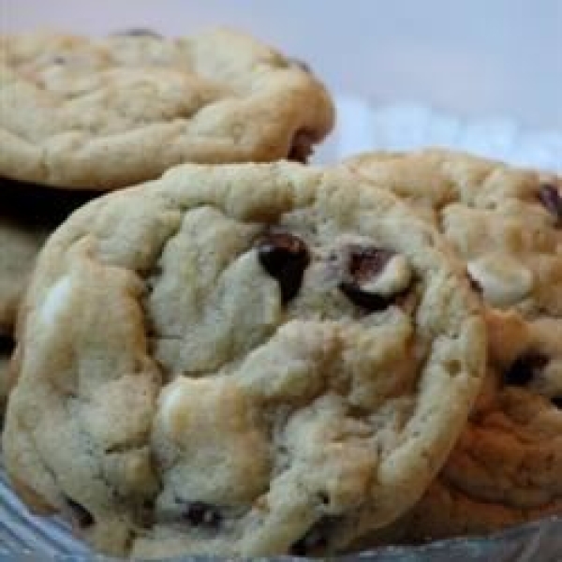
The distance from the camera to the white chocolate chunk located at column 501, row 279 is 39.1 centimetres.
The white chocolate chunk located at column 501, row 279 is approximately 1.1 centimetres in width.
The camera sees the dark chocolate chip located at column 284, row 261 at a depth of 36.4 centimetres.
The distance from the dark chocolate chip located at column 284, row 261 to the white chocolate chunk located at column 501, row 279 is 4.3 centimetres.
